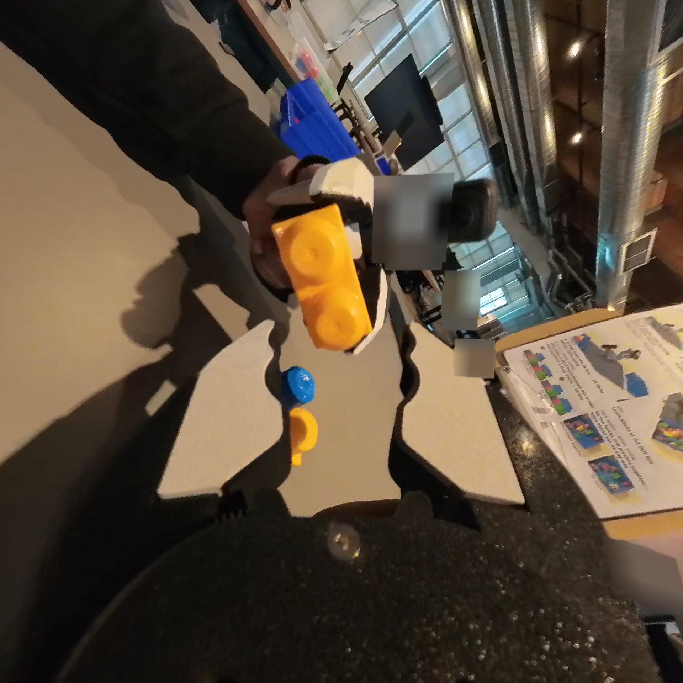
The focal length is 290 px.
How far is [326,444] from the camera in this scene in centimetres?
27.5

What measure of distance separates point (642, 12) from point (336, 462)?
332.8cm

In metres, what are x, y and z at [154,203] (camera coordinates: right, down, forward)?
(-0.153, -0.113, 0.236)

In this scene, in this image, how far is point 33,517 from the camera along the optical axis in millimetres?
112

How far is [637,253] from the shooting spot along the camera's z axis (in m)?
3.560

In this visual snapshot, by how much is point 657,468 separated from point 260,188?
61.8 centimetres

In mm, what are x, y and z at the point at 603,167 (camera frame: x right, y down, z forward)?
(2769, -1844, 3029)

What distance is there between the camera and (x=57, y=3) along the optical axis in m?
0.186

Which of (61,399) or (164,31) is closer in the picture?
(61,399)

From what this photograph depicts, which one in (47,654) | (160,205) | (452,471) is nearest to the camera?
(47,654)

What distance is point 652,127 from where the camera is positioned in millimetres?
2450

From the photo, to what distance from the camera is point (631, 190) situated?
9.611 ft

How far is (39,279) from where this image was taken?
0.148 meters

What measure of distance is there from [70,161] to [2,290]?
114mm

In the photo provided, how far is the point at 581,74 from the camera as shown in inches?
139.13

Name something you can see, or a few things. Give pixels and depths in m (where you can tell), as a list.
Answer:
- tan table (74, 221): 0.176 m
- monitor (402, 111)
- board (598, 406): 0.460 m
- small yellow block (303, 430): 0.175 m
- small blue block (297, 384): 0.189 m

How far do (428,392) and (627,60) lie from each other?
3568 mm

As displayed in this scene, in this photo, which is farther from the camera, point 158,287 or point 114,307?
point 158,287
